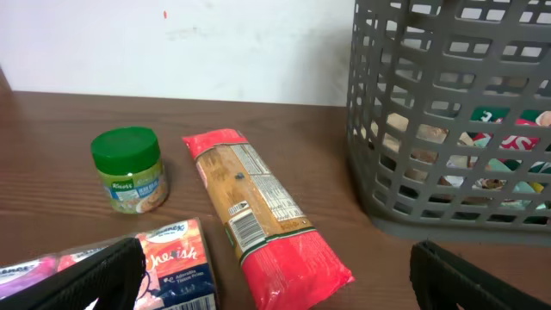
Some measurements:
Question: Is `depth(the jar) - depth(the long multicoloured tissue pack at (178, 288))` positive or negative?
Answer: positive

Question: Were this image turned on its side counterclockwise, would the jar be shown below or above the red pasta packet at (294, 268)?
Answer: below

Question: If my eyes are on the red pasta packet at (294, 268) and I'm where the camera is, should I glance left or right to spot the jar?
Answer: left

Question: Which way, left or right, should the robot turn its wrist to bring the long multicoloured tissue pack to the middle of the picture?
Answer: left

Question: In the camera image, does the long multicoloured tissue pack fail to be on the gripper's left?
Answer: no

